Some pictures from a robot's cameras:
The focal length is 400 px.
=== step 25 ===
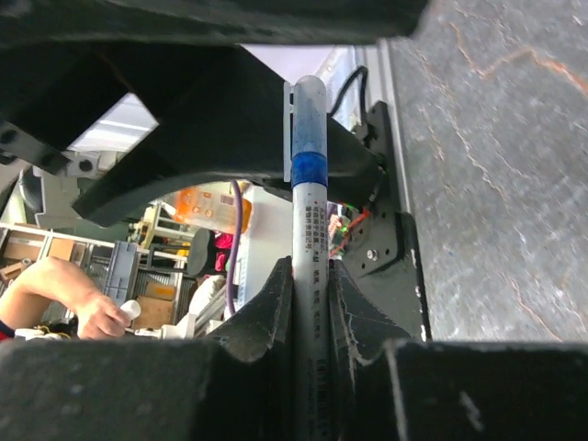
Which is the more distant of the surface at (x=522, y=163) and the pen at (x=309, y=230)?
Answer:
surface at (x=522, y=163)
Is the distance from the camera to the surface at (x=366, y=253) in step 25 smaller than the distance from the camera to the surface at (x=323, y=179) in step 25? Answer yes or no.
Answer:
no
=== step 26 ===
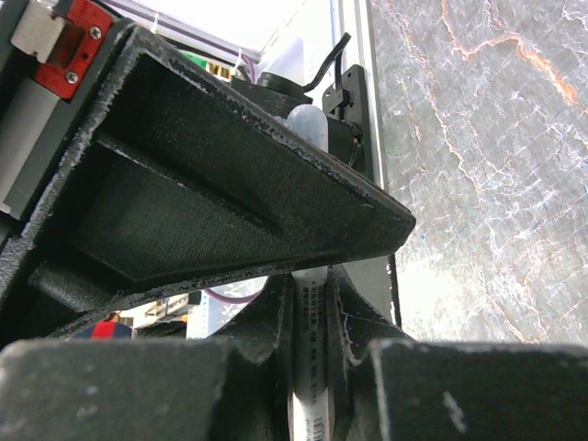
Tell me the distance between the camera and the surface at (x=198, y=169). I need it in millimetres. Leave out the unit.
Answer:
96
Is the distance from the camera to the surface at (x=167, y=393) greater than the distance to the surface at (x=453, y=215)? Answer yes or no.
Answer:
no
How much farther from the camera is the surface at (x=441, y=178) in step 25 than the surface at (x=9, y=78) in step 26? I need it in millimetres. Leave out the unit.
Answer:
263
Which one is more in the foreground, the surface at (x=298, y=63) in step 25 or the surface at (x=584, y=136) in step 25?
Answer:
surface at (x=584, y=136) in step 25
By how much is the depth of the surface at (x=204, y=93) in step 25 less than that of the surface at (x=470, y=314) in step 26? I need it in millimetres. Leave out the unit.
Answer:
103
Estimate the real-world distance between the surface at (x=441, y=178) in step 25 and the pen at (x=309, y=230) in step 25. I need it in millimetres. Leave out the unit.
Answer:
257
